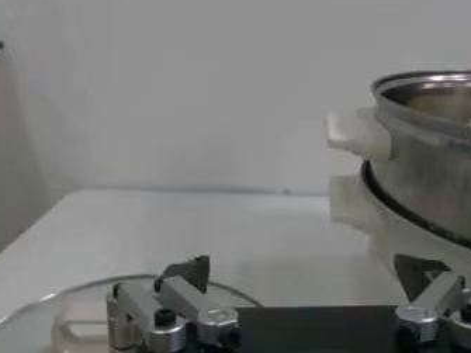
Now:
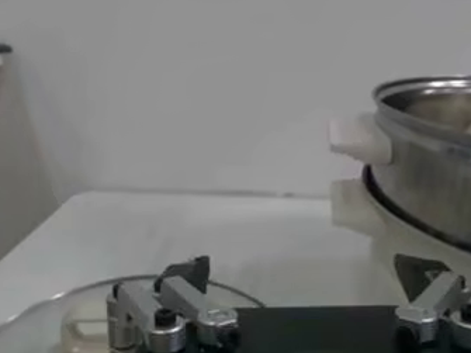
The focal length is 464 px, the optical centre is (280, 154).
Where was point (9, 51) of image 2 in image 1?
[0, 47]
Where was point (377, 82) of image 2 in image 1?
[376, 76]
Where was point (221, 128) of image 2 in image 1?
[217, 125]
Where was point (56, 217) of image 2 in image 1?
[50, 215]
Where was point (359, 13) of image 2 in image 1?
[356, 7]
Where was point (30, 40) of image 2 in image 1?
[22, 35]
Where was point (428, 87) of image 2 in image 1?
[428, 81]
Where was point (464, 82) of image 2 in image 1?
[465, 76]
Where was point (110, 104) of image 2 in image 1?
[104, 101]
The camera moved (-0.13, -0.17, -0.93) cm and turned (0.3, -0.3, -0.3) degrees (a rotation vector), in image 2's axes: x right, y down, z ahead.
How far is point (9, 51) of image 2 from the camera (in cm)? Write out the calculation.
Match in image 1: (0, 47)
Lens distortion: small
Without the rotation = (0, 47) rotated by (-0.3, 0.3, 0.3) degrees = (4, 48)
Shift in x = 4 − 9 = -5 px, too small to triangulate
Depth ≈ 66.1 cm
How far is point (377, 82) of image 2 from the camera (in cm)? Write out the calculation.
Match in image 1: (376, 76)
Lens distortion: small
Without the rotation = (376, 76) rotated by (-0.3, 0.3, 0.3) degrees = (379, 79)
Shift in y = 79 − 82 = -3 px, too small to triangulate
Depth ≈ 66.4 cm
